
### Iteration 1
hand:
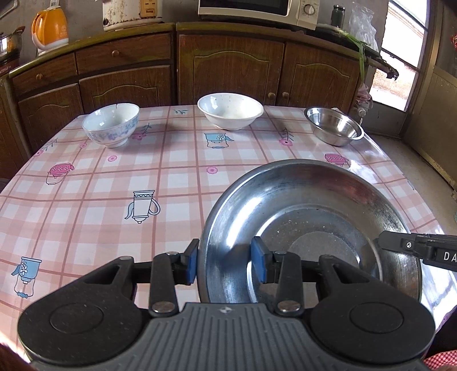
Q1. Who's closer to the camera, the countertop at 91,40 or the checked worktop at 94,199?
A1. the checked worktop


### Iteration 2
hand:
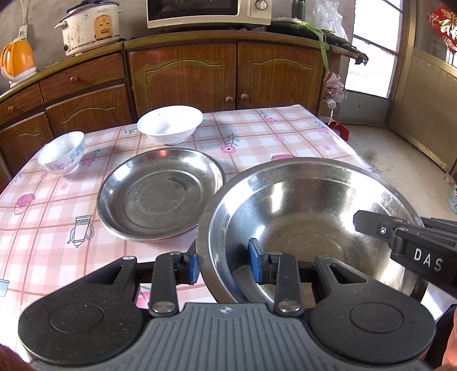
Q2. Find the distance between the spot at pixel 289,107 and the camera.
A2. 646 mm

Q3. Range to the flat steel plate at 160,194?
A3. 347 mm

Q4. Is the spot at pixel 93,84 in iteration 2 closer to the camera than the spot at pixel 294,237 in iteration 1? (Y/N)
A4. N

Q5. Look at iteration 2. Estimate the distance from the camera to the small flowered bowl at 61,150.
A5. 396 mm

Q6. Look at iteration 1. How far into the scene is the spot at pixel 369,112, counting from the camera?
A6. 1536 mm

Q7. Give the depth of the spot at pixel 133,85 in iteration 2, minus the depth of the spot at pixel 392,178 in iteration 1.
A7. 227 mm

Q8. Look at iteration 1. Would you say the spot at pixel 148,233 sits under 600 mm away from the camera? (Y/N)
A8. Y

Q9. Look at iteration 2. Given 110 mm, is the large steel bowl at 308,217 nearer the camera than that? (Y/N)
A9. N

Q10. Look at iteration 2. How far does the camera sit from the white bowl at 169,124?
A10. 507 mm

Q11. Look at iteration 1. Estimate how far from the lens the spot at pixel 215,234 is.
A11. 149 mm

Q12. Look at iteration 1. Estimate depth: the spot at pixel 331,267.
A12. 83 mm

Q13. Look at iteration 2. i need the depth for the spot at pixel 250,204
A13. 171 mm

